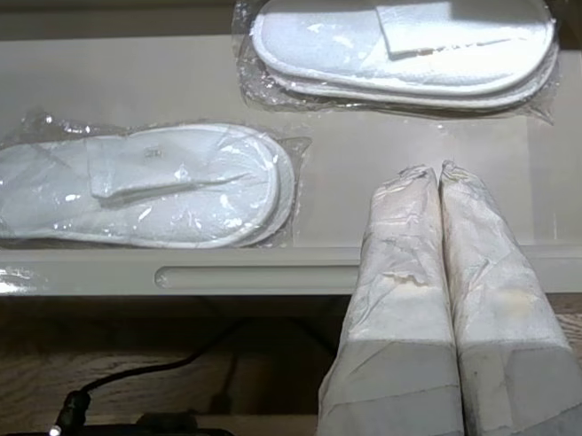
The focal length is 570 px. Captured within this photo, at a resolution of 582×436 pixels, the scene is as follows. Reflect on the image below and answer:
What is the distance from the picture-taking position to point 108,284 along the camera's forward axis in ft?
1.164

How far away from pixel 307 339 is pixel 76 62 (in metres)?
0.496

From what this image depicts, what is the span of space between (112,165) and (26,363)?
0.566 m

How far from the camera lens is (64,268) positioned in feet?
1.202

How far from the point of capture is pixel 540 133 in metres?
0.493

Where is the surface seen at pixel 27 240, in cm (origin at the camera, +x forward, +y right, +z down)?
(55.3, -23.0, 2.0)

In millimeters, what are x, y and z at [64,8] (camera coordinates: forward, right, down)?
(618, -223, -210)

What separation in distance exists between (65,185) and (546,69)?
0.438 m

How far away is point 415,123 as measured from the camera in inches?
20.47

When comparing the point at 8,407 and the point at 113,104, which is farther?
the point at 8,407

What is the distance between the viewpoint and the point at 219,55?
57.4 cm

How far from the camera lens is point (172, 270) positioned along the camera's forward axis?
13.82 inches

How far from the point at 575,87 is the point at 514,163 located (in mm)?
95

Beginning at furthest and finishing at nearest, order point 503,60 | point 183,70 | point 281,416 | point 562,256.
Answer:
point 281,416 → point 183,70 → point 503,60 → point 562,256

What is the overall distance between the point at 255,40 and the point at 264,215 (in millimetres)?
173

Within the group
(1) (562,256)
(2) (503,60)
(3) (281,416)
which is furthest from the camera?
(3) (281,416)

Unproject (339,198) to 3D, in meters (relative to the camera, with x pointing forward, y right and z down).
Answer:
(0.516, 0.045, -0.017)

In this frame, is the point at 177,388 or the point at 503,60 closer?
the point at 503,60

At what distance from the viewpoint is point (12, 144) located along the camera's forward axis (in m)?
0.574

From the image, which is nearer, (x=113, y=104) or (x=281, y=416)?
(x=113, y=104)

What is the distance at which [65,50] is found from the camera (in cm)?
60.2

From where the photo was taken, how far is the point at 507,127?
1.645ft
